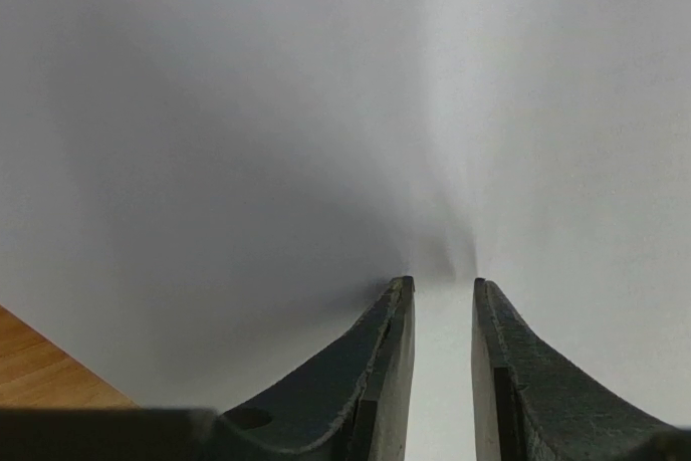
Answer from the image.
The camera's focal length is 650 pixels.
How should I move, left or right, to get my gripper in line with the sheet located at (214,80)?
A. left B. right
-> A. left
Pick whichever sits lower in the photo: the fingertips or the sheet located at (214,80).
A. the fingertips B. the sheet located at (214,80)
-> A. the fingertips
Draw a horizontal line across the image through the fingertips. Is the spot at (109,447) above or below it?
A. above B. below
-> B. below
